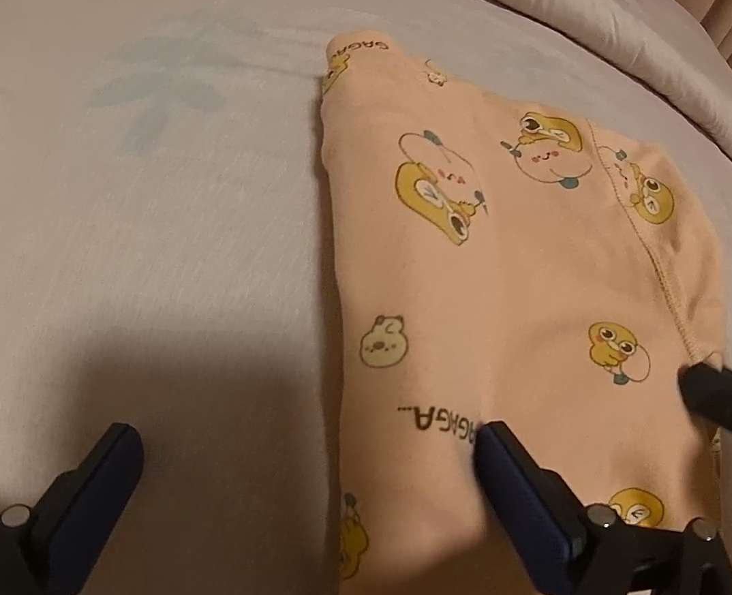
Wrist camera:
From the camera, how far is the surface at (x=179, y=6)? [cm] I'd estimate 18.8 cm.
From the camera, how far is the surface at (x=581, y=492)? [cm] I'd estimate 10.2 cm.
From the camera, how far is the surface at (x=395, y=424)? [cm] I'd estimate 9.0 cm.
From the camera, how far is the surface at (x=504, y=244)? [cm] I'd estimate 13.4 cm.
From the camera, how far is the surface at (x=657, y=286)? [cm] I'd estimate 13.3 cm.
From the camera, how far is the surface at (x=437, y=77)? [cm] I'd estimate 15.7 cm.
